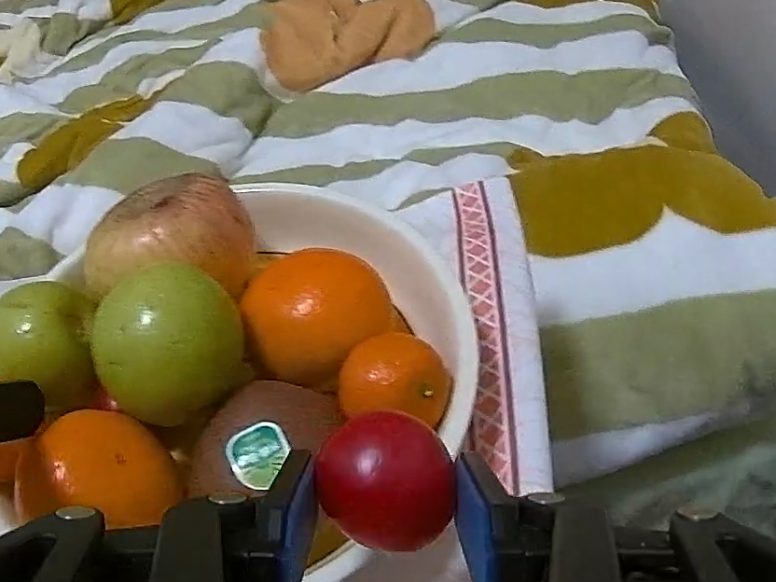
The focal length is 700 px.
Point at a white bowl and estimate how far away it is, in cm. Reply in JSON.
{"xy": [290, 214], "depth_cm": 31.3}
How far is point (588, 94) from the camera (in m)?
0.69
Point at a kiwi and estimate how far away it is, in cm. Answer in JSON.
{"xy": [239, 437], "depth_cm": 21.1}
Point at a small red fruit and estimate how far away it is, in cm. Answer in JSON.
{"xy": [383, 476], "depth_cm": 12.9}
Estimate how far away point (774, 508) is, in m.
0.50
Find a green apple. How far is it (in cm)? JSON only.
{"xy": [166, 332], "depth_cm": 21.8}
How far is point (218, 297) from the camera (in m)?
0.23
